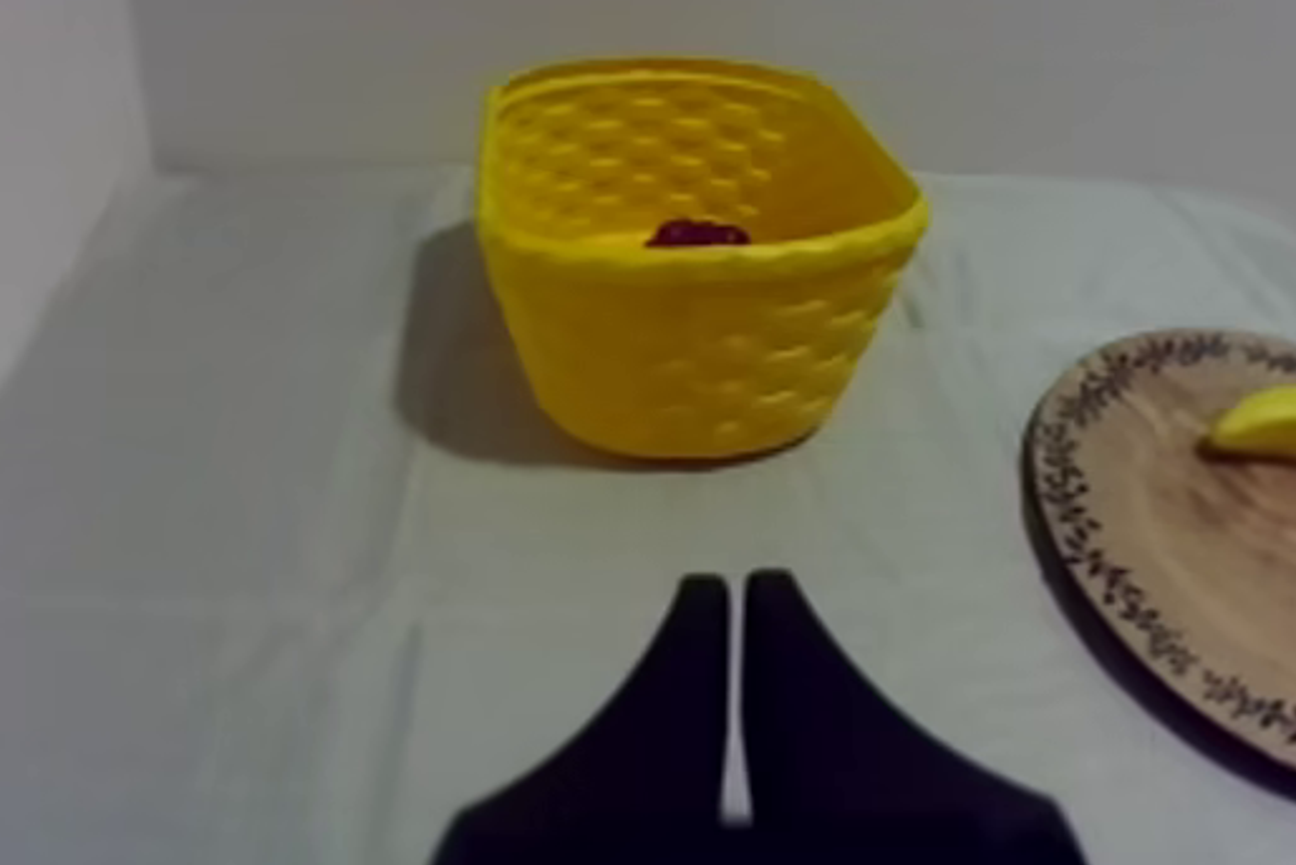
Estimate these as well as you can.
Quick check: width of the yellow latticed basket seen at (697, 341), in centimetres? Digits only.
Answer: 17.1
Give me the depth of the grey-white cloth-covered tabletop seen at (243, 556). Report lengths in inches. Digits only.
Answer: 14.6
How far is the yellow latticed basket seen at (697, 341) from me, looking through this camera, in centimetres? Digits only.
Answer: 38.0
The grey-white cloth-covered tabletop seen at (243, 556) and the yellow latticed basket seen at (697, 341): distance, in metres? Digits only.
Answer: 0.209
